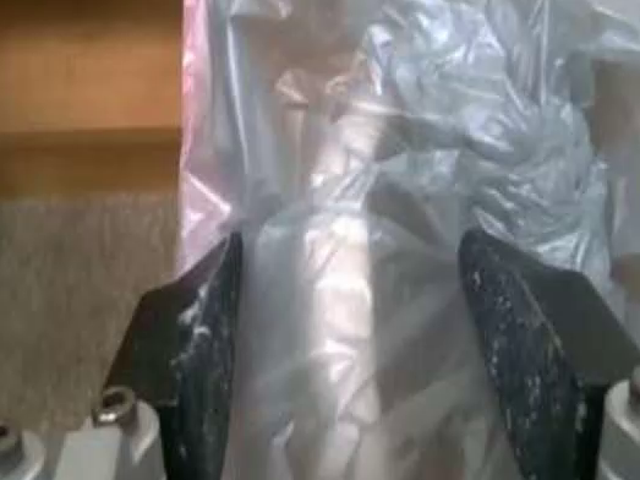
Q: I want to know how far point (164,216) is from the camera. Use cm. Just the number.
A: 47.6
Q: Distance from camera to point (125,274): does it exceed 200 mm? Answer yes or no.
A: yes
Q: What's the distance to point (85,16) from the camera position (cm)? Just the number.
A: 47.0
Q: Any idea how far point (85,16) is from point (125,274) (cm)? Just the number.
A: 16.0
